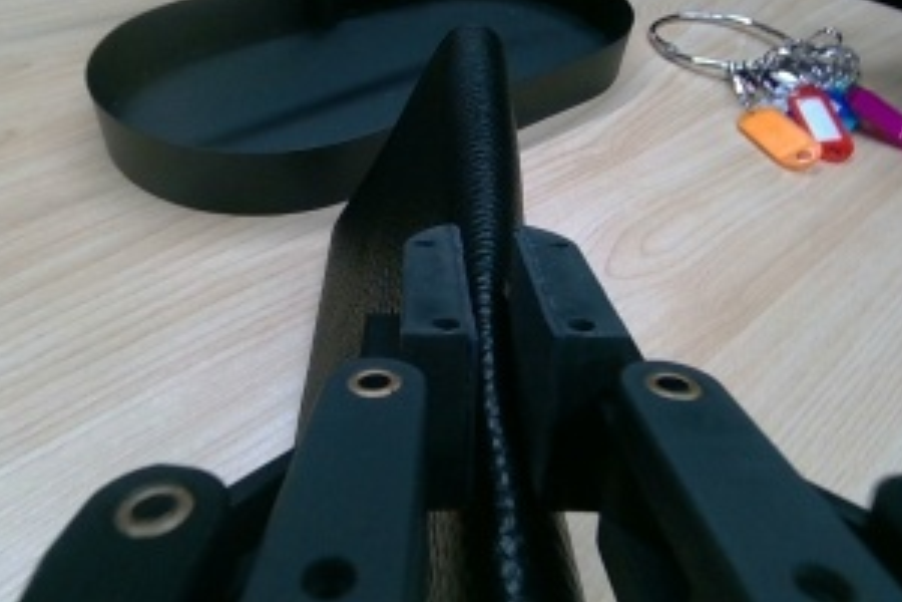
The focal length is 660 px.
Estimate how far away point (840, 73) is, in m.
0.35
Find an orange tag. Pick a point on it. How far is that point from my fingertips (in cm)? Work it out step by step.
Where the fingertips would meet: at (477, 287), depth ≈ 11.4 cm
Orange tag: at (786, 142), depth ≈ 31.5 cm
Ahead = object depth - fingertip depth = 31.5 - 11.4 = 20.1 cm
Right of the fingertips ≈ 16.7 cm
Down from the fingertips ≈ -5.7 cm
Straight-line distance = √(ahead² + right² + down²) = √(20.1² + 16.7² + (-5.7)²) = 26.7 cm
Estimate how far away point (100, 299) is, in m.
0.22
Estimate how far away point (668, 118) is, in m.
0.34
